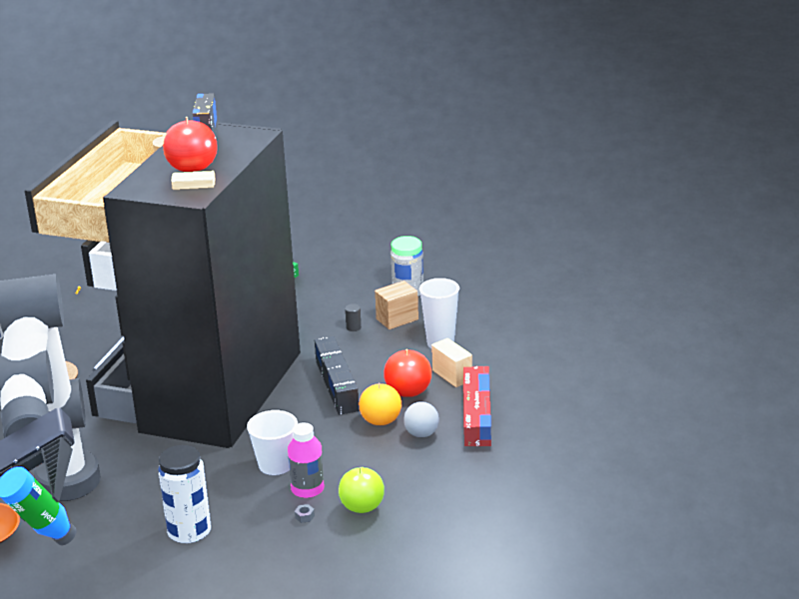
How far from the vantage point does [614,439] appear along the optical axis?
7.692 feet

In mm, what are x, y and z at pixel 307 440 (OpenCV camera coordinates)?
(-141, 215, 2202)

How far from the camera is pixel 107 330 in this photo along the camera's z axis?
2702 mm

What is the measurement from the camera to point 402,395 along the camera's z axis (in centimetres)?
245.4

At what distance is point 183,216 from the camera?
2161 millimetres

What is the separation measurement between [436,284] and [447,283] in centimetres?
2.0

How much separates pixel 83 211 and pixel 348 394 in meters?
0.532

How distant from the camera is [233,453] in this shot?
7.701 feet

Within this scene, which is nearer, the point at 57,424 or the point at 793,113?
the point at 57,424

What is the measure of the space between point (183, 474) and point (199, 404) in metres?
0.260

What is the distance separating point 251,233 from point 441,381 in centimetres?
44.1

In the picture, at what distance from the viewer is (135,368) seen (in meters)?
2.341

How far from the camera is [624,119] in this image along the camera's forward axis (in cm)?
348.9

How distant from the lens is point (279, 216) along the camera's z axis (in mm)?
2429

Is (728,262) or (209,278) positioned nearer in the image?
(209,278)

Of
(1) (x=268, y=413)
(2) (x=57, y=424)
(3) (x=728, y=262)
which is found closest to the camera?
(2) (x=57, y=424)

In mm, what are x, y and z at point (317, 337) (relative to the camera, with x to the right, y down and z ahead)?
(-151, 71, 2654)
